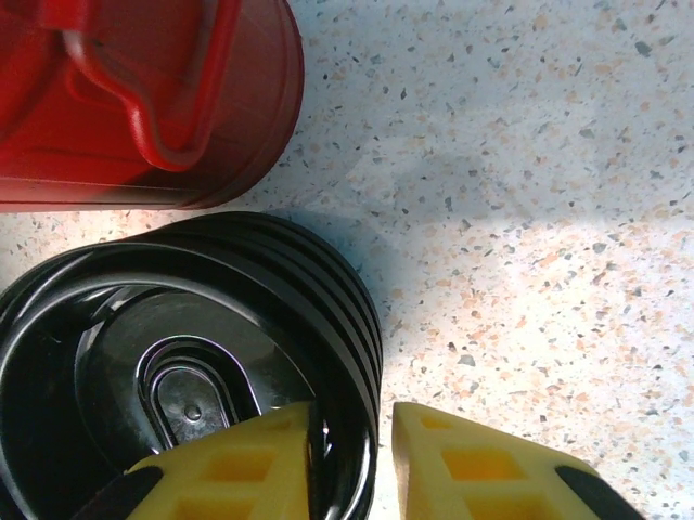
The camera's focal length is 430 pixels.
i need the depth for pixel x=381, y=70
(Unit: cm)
Depth: 13.6 cm.
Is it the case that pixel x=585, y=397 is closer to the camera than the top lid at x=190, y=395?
nope
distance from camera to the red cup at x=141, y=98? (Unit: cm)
Approximately 6.3 cm.
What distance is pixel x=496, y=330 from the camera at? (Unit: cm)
14.1 cm from the camera.
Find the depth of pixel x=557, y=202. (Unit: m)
About 0.132 m from the camera.
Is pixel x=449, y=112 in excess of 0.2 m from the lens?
nope
